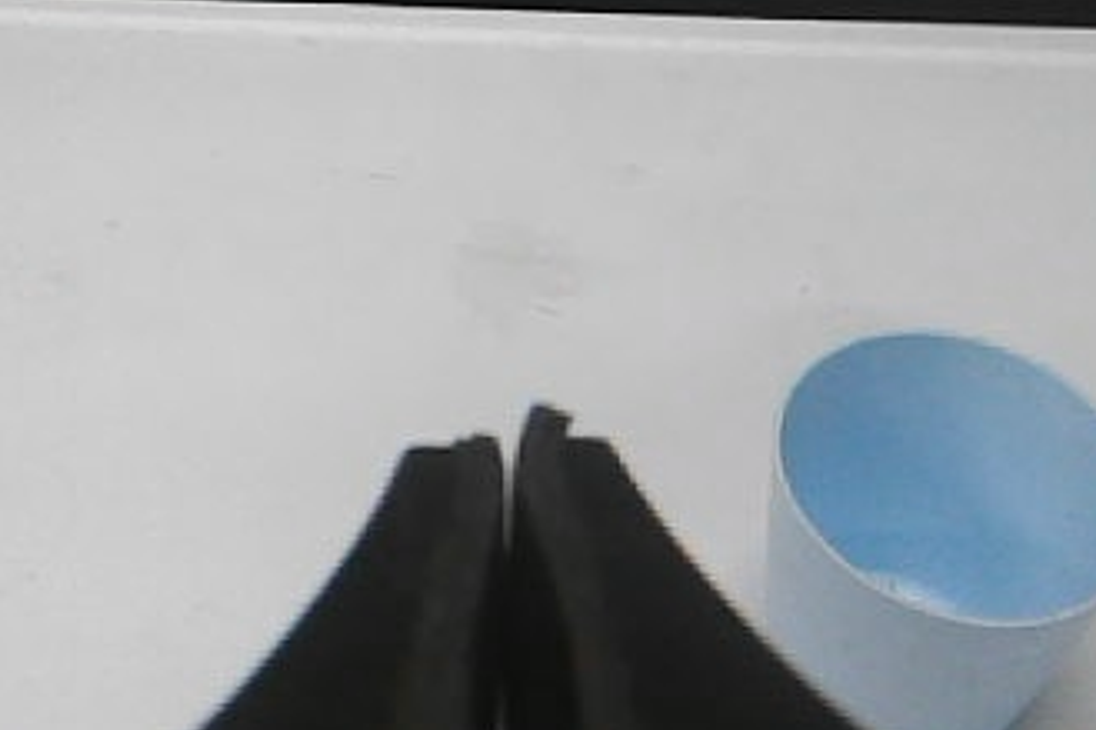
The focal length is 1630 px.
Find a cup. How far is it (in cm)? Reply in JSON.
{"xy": [957, 511], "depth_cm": 39.5}
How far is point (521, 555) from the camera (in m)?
0.112
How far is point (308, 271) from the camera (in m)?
0.489
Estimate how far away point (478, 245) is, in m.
0.500
